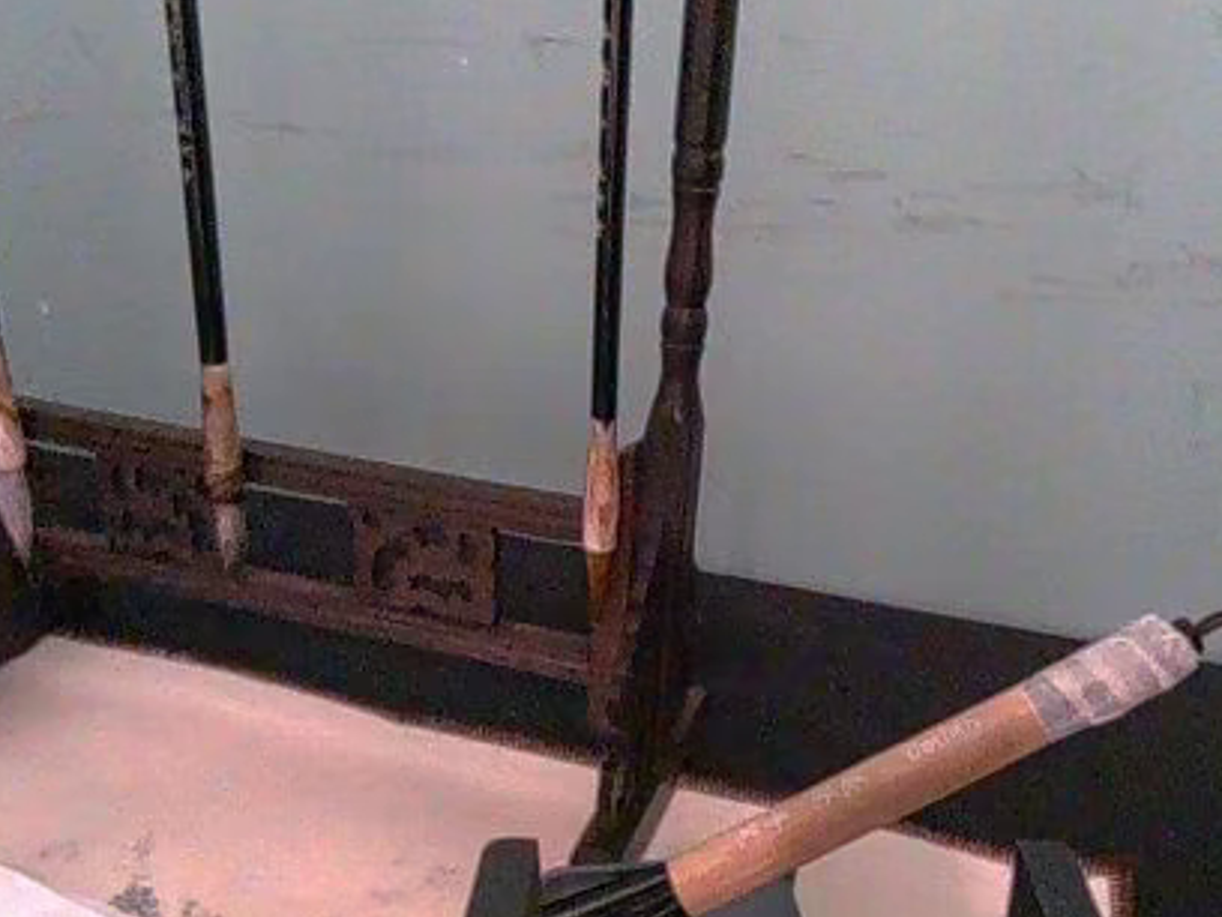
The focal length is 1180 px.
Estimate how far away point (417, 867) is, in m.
0.350
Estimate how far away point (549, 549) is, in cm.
54.9
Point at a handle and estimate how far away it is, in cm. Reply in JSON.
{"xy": [1133, 666], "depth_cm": 23.2}
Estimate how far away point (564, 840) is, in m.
0.366
